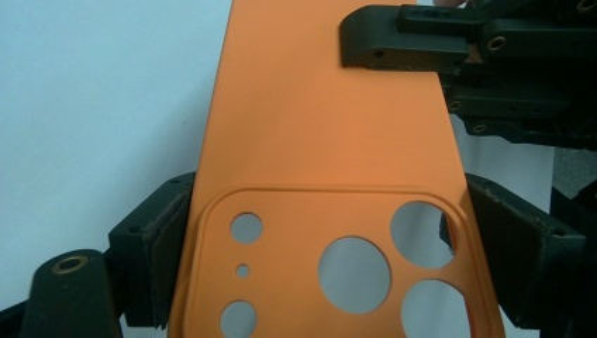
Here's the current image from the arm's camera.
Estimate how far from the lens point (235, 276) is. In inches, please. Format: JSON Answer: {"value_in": 2.7}
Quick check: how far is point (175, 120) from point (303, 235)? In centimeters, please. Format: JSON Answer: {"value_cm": 17.2}
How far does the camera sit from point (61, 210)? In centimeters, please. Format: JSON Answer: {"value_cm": 17.4}
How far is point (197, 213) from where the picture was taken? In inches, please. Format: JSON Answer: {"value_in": 2.9}
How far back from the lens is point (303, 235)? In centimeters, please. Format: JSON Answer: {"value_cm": 7.1}
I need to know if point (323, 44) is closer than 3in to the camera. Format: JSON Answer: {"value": false}
